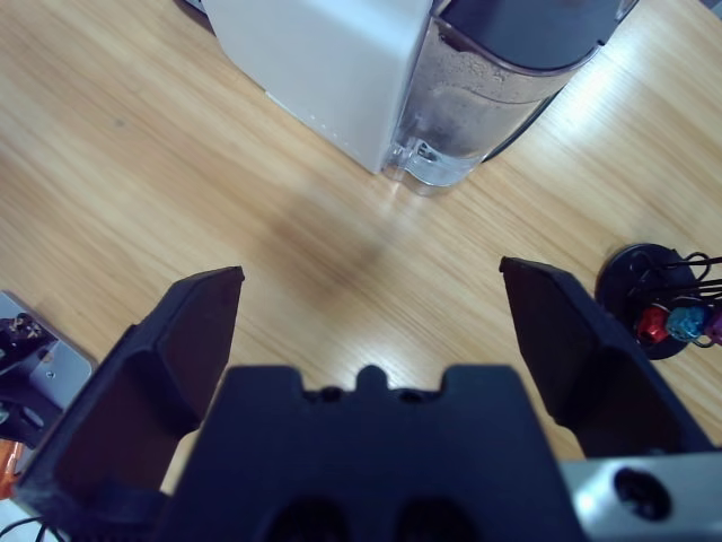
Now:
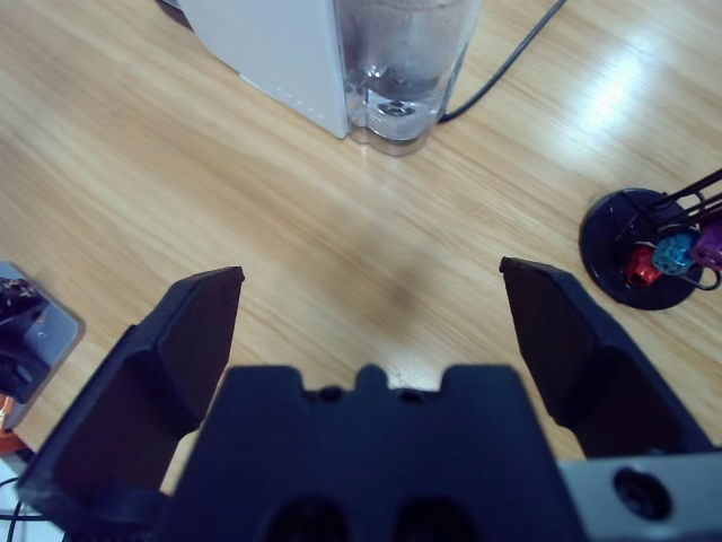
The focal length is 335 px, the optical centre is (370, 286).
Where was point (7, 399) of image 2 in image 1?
[16, 444]
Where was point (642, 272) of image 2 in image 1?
[653, 332]
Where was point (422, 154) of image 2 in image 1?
[454, 195]
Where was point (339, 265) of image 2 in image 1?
[368, 307]
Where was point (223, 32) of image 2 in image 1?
[259, 53]
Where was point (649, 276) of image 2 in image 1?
[658, 336]
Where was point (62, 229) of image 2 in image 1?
[65, 255]
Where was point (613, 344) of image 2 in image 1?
on the gripper
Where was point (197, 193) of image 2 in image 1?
[220, 223]
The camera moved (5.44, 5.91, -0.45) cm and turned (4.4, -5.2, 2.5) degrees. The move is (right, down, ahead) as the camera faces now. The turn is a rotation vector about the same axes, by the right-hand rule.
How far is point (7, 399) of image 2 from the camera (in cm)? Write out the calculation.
Same point in image 1: (16, 444)
Lens distortion: too large to triangulate
Estimated depth ≈ 26.0 cm
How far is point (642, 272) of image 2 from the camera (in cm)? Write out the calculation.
Same point in image 1: (653, 332)
Lens distortion: small
With the camera's turn undone = (653, 332) rotated by (-4.4, 5.2, -2.5) degrees = (716, 349)
Shift in y = 349 - 272 = 77 px
Pixels from centre = 349 - 286 = 63 px
Depth = (focal length * move down - pixels from centre * move ahead) / shift = (335 * 5.91 - 63 * (-0.45)) / 77 = (1979.85 - (-28.35)) / 77 = 2008.2 / 77 = 26.1 cm
